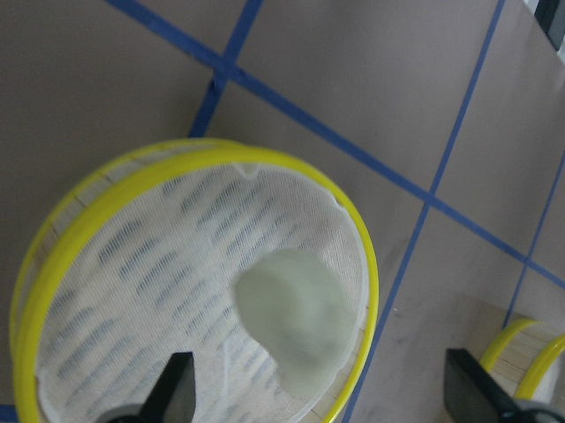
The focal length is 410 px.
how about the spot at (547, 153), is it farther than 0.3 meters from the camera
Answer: yes
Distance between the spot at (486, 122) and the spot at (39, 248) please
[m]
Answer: They're about 0.423 meters apart.
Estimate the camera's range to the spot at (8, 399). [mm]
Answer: The camera is 228 millimeters from the spot at (8, 399).
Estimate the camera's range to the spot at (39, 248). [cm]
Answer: About 20.2 centimeters.
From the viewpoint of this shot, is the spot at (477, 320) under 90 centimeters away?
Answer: yes
